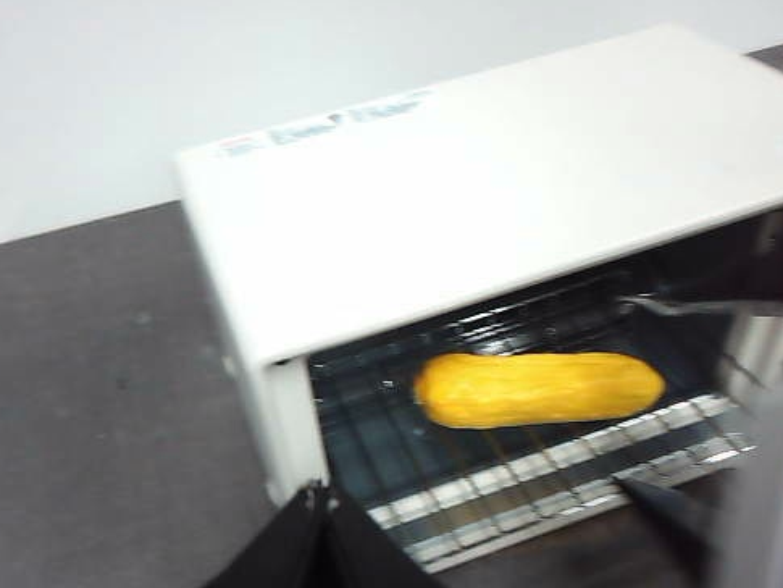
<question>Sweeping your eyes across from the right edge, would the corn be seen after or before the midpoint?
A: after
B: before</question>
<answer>B</answer>
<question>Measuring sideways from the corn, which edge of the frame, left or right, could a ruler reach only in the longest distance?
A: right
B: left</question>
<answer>B</answer>
